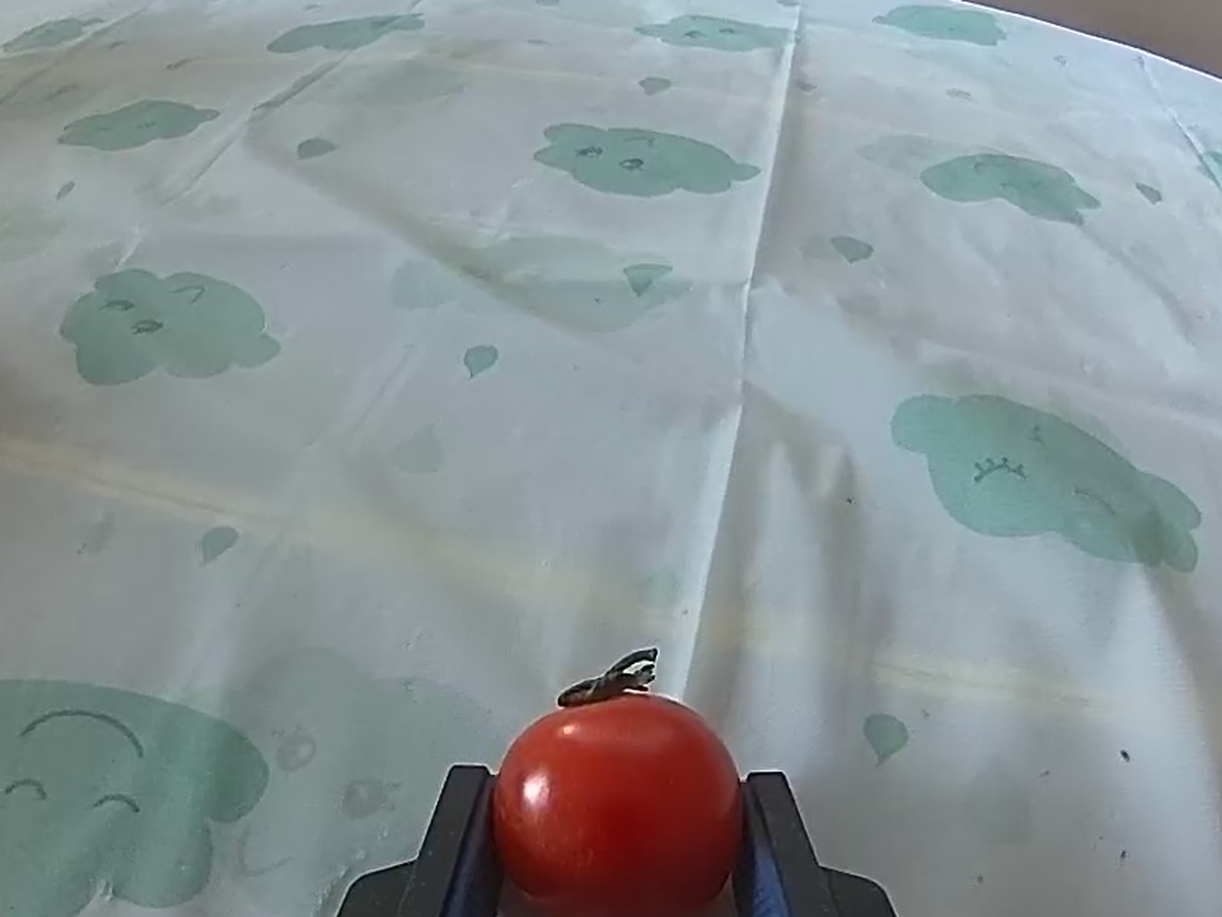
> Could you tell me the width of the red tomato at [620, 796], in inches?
Approximately 1.2 in.
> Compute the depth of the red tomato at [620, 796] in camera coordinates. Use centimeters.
Approximately 10.3 cm.
